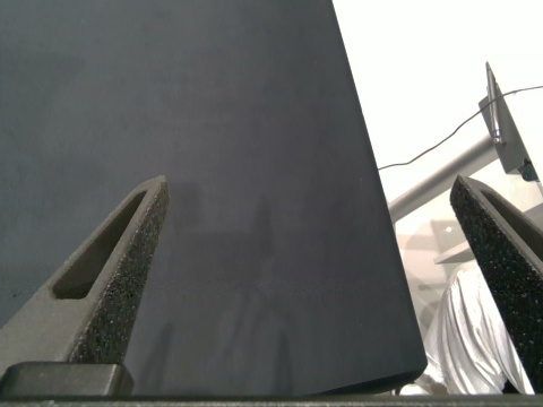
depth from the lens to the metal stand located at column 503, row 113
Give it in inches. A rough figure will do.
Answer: ~27 in.
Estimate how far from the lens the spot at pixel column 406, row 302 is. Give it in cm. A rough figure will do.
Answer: ~40 cm.
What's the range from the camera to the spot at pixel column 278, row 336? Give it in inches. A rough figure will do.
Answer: ~14 in.
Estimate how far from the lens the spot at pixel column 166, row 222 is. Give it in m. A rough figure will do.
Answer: ~0.36 m.
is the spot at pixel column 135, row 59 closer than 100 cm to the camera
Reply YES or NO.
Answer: YES.
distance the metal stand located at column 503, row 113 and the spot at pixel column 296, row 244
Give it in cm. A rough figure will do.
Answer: ~54 cm.
